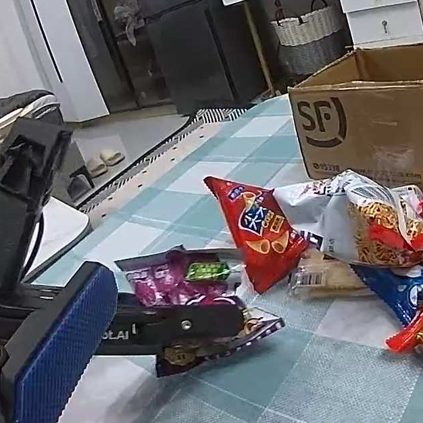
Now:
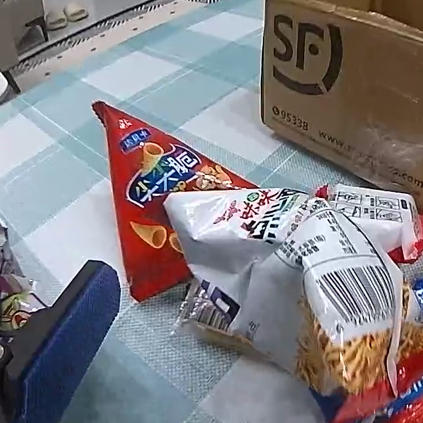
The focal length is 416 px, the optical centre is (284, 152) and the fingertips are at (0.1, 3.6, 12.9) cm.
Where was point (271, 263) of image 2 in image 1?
[333, 201]
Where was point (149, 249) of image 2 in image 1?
[261, 255]
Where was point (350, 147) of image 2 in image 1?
[369, 170]
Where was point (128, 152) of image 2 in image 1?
[234, 200]
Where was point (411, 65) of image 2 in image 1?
[385, 104]
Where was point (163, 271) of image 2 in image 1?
[272, 267]
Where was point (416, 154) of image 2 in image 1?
[408, 157]
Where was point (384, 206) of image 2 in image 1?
[397, 192]
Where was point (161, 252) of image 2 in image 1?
[268, 255]
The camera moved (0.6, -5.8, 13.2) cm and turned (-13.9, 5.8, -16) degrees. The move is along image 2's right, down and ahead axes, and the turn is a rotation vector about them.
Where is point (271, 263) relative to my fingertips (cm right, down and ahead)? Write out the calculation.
Same point in image 1: (333, 201)
Lens distortion: small
Corrected for the turn = (333, 201) rotated by (13.9, -5.8, 16) degrees = (290, 107)
Disparity in y = 107 − 263 = -156 px
Pixels from centre = 107 − 152 = -45 px
Depth = (focal length × move down − pixels from centre × move ahead) ÷ disparity = (416 × (-5.8) − (-45) × 13.2) ÷ (-156) = (-2412.8 − (-594)) ÷ (-156) = -1818.8 ÷ (-156) = 11.7 cm
Right of the camera = (x − centre x) × depth ÷ focal length = (271 − 284) × 11.7 ÷ 416 = -0.4 cm
Down from the camera = (y − centre y) × depth ÷ focal length = (263 − 152) × 11.7 ÷ 416 = 3.1 cm
Offset = (right, down, depth) − fingertips = (-0.4, 3.1, 11.7) − (0.1, 3.6, 12.9) = (-0.5, -0.5, -1.2) cm
Would the fingertips close on that exact spot? yes
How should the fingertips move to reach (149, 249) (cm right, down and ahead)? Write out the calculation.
Same point in image 1: (261, 255)
Lens distortion: noticeable, but triangulation still works here
Corrected for the turn = (261, 255) rotated by (13.9, -5.8, 16) degrees = (207, 138)
Disparity in y = 138 − 249 = -111 px
Pixels from centre = 138 − 152 = -14 px
Depth = (focal length × move down − pixels from centre × move ahead) ÷ disparity = (416 × (-5.8) − (-14) × 13.2) ÷ (-111) = (-2412.8 − (-184.8)) ÷ (-111) = -2228 ÷ (-111) = 20.1 cm
Right of the camera ≈ -6.9 cm
Down from the camera ≈ 4.9 cm
Offset = (right, down, depth) − fingertips = (-6.9, 4.9, 20.1) − (0.1, 3.6, 12.9) = (-7.0, 1.3, 7.2) cm
Would the fingertips close on that exact spot? no
